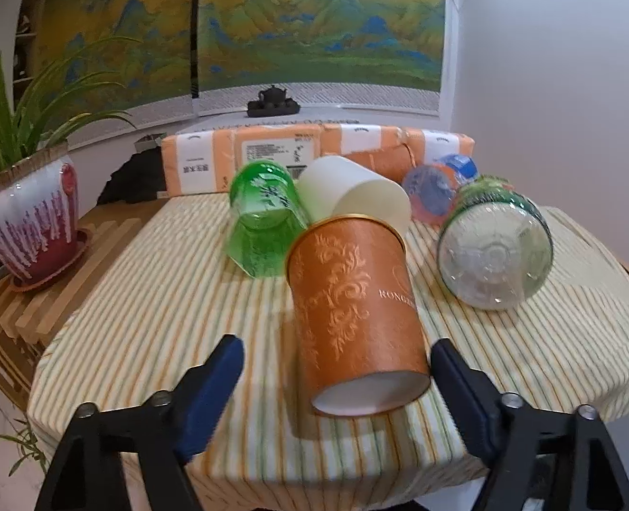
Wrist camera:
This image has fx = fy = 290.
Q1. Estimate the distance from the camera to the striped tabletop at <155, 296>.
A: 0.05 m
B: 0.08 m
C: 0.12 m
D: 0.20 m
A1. D

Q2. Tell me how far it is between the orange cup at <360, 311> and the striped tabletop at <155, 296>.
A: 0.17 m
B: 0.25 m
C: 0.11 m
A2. A

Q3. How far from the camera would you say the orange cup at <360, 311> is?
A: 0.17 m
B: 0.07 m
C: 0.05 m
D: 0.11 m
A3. D

